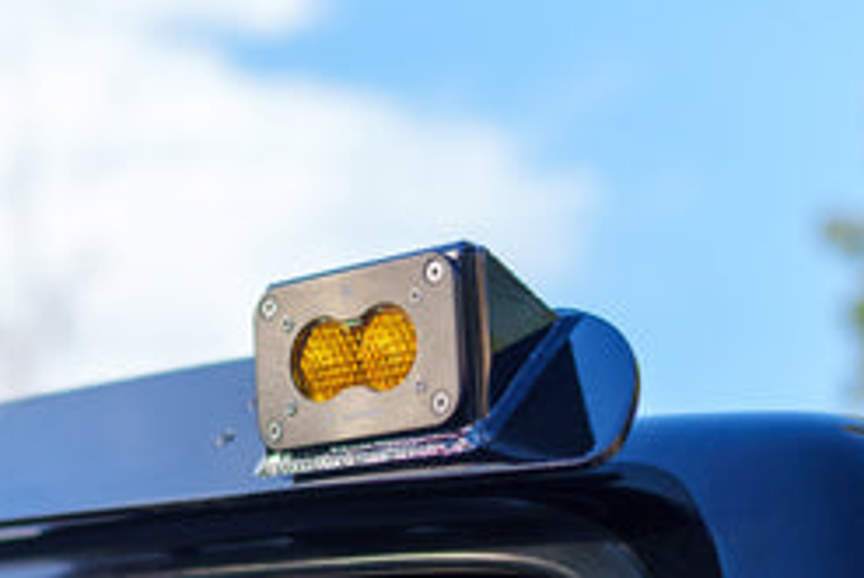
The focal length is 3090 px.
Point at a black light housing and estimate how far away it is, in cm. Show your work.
Location: (432, 366)
Endpoints: (257, 359), (634, 380)
Apparent size = sqrt((634 - 257)^2 + (380 - 359)^2) = 378 px
Physical size: about 13.0 cm
Distance from the camera = focal length * physical size / apparent size = 3090 * 13.0 / 378 = 106.3 cm
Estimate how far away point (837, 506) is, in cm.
106.1
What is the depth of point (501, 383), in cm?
105.5
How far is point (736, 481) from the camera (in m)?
1.074
